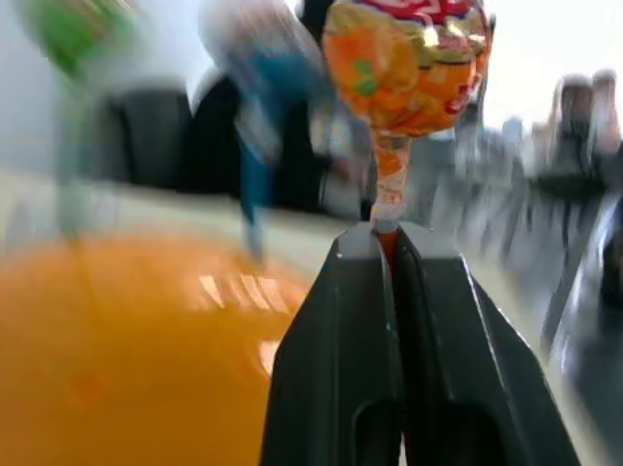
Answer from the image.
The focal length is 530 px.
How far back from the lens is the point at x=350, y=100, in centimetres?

I'd say 10.3 centimetres.

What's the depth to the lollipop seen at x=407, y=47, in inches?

Close to 3.7 inches.

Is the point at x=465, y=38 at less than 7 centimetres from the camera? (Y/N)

N

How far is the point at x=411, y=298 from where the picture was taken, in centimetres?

It's 7.4 centimetres away.

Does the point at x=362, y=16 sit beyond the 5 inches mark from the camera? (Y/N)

N

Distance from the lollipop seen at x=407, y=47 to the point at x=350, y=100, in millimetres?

16 millimetres or so.

